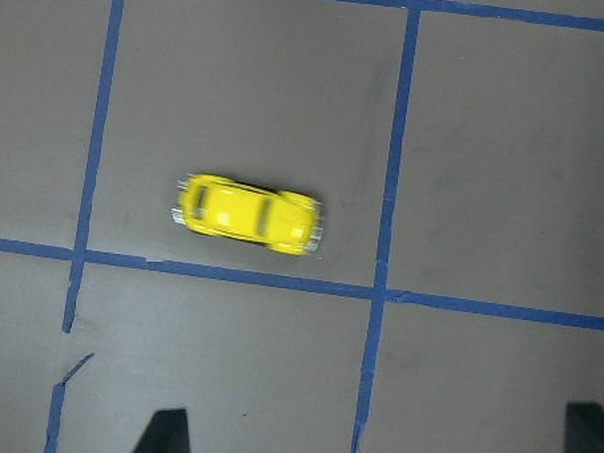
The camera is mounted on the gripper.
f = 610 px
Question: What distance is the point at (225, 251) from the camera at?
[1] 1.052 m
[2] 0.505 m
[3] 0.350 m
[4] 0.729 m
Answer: [2]

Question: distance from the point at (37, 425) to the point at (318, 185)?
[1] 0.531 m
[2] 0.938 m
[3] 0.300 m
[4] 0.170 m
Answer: [3]

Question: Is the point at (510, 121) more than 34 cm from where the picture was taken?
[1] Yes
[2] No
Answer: [1]

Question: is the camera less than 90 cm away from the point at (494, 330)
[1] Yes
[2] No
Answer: [1]

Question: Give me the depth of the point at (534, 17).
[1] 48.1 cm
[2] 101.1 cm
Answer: [1]

